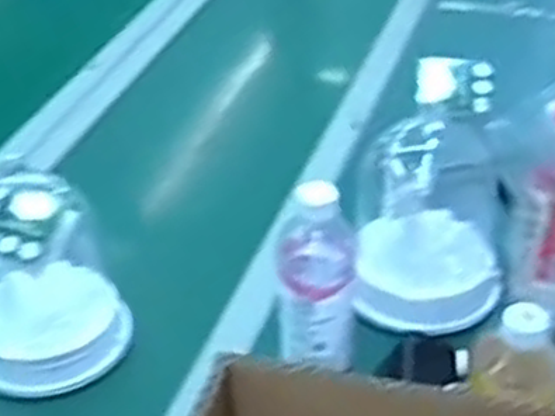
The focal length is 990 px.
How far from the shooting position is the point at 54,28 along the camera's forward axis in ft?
6.970

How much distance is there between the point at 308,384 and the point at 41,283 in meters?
0.594

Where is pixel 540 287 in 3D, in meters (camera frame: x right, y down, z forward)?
(0.250, 0.076, 0.949)

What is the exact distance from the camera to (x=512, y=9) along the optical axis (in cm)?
156.7

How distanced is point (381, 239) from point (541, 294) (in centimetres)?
16.1

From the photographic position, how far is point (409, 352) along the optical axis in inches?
40.39

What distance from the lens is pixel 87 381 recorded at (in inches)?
36.61

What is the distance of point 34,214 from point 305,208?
0.759 ft

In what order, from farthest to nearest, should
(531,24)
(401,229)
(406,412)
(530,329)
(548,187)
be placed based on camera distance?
(531,24) > (401,229) > (548,187) > (530,329) > (406,412)

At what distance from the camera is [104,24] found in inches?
86.89

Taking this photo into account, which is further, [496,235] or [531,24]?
[531,24]

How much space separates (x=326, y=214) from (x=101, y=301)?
0.294 meters

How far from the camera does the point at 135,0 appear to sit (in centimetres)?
226.5

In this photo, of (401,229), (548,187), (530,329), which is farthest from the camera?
(401,229)

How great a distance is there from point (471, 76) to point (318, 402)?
60.2 cm

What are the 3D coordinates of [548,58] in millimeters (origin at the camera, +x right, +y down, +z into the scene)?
(429, -237, 1582)

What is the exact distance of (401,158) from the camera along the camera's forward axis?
3.115 ft

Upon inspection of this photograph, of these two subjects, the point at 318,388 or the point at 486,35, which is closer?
the point at 318,388

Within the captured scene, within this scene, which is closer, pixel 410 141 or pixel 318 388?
pixel 318 388

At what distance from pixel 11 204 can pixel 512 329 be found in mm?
426

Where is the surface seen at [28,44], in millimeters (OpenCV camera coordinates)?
(-526, -346, 2100)

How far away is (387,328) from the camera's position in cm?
95.8

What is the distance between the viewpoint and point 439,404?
0.386m
